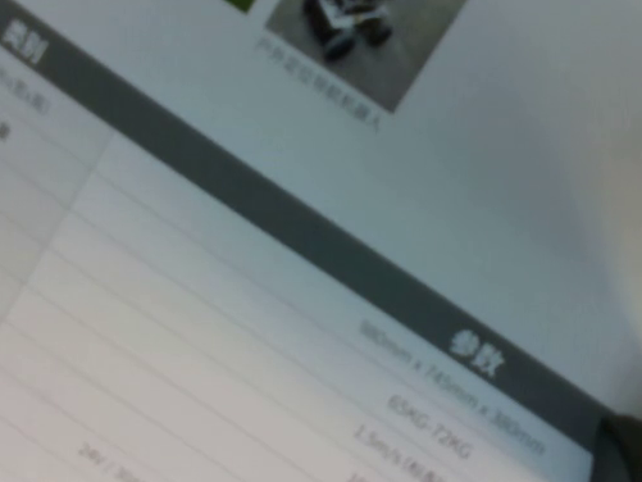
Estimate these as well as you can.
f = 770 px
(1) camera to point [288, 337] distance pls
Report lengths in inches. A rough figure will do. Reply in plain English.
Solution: It's 5 inches away.
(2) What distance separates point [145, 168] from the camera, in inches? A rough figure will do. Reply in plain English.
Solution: Point [145, 168] sits about 5 inches away.
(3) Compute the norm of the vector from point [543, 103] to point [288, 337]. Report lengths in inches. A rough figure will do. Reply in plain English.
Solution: Roughly 2 inches in a straight line.
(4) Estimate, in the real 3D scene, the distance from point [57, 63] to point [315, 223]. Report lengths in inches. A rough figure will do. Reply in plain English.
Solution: About 2 inches.
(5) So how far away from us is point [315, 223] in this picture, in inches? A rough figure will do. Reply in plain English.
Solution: Roughly 5 inches.
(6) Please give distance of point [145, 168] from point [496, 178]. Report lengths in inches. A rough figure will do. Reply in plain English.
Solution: Looks like 2 inches.
